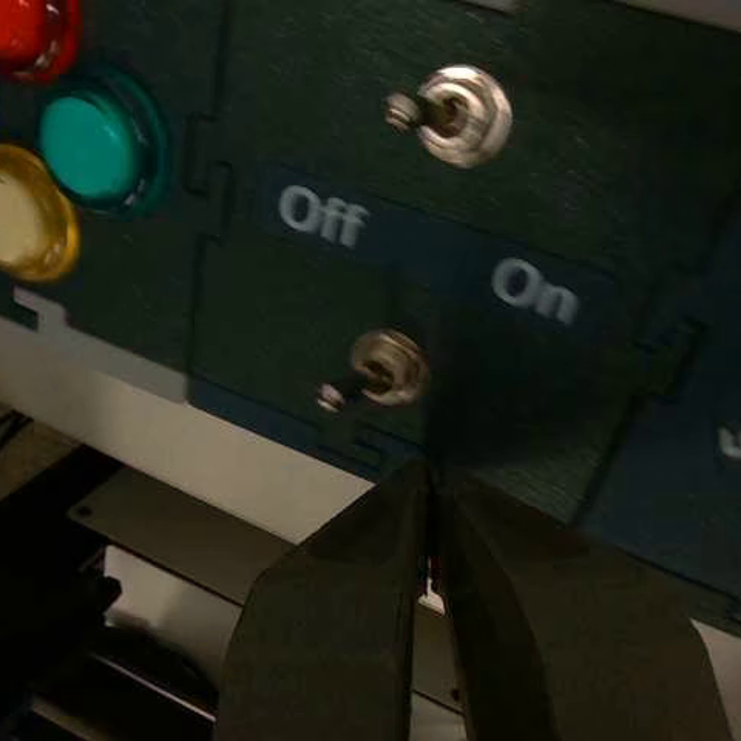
How wide should I open the fingers to get around the back-row twin toggle, in centimeters? Roughly is fine. Say it as you would aloud. Answer: two centimetres
Which one is less deep in the scene, the back-row twin toggle or the bottom switch? Answer: the back-row twin toggle
